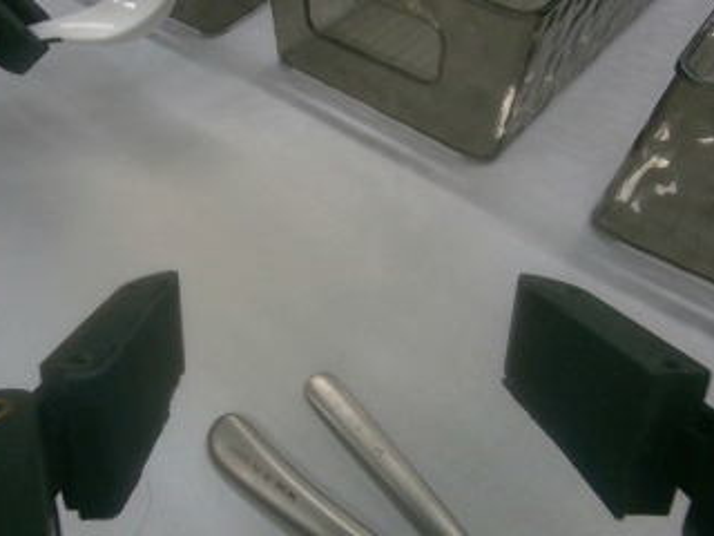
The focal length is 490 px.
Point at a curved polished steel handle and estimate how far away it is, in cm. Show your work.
Pixel: (246, 458)
Edges: (268, 506), (298, 473)
Size in the image = √((298 − 268)² + (506 − 473)²) = 45 px
Physical size ≈ 1.4 cm
Distance from the camera = focal length × physical size / size in the image = 490 × 1.4 / 45 = 15.2 cm
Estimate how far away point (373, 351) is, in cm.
18.9
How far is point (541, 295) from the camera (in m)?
0.088
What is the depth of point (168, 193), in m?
0.246
